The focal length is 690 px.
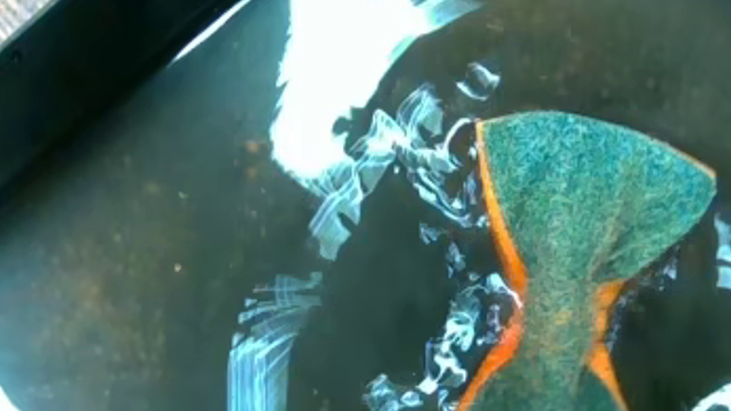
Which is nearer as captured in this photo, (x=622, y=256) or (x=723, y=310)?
(x=622, y=256)

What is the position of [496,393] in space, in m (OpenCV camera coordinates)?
(0.028, 0.040, 0.145)

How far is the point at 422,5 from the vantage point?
0.176 meters

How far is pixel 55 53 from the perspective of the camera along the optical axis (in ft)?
0.513

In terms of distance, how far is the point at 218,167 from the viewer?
0.583 ft

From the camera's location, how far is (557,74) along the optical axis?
17.1cm

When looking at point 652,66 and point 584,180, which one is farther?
point 652,66

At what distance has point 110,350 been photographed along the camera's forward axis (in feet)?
0.583

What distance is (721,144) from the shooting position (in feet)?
0.544

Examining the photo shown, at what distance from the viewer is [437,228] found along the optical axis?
172 millimetres

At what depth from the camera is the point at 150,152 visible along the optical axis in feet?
0.588

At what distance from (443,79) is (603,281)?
6.7 centimetres

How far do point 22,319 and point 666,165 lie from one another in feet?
0.521

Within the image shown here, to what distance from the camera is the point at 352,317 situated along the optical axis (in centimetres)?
17.2

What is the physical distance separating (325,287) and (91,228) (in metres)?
0.061

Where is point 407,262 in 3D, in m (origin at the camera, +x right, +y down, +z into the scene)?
(0.011, 0.014, 0.172)

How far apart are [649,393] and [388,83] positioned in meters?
0.102

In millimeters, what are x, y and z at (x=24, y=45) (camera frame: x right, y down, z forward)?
(-70, -33, 150)

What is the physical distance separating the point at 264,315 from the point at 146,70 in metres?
0.068

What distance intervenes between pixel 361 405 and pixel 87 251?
0.259ft
